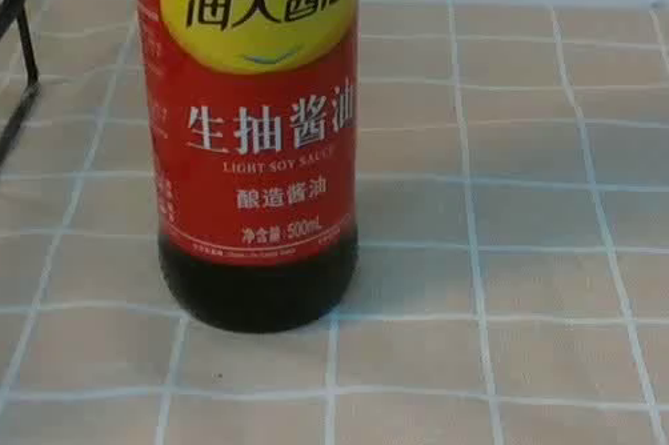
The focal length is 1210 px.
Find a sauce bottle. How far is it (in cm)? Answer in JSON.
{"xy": [247, 79], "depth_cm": 31.2}
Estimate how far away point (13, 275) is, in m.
0.397
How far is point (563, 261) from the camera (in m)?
0.412
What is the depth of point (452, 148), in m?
0.470
